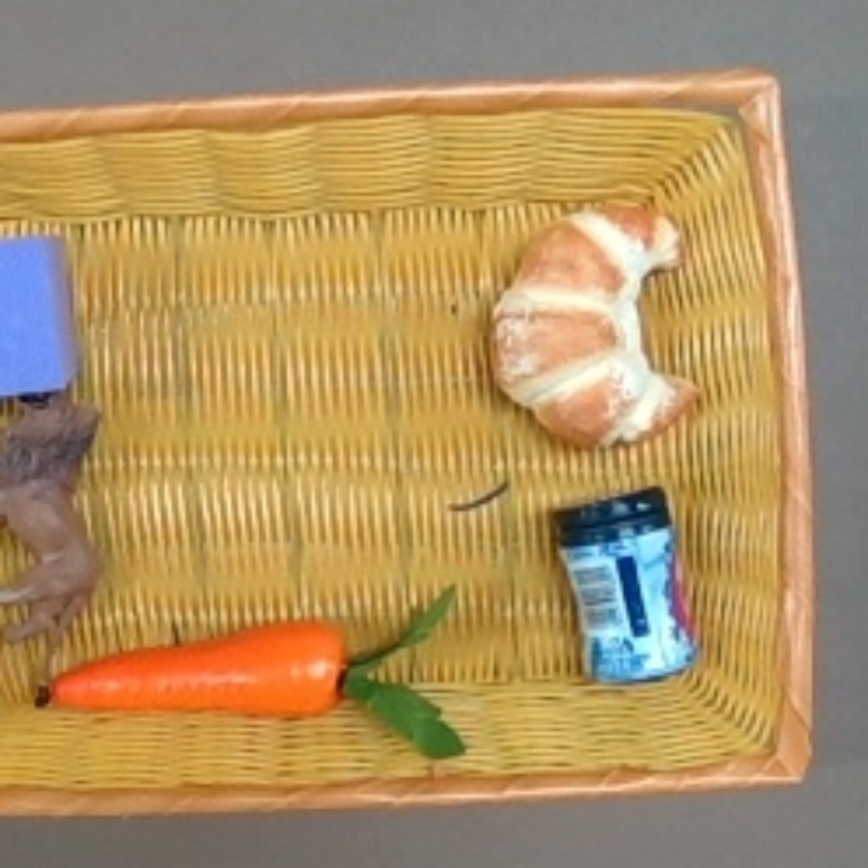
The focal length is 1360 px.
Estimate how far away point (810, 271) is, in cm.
58.0
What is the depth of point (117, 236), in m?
0.583
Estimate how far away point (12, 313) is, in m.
0.532
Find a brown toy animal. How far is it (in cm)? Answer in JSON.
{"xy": [26, 495], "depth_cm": 57.6}
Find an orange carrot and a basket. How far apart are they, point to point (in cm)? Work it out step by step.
Orange carrot: at (281, 666), depth ≈ 57.9 cm
Basket: at (292, 264), depth ≈ 58.4 cm
Offset across the image ≈ 17.3 cm
Depth offset = 58.4 − 57.9 = 0.5 cm
Total distance = √(offset across the image² + depth offset²) = √(17.3² + 0.5²) = 17.3 cm
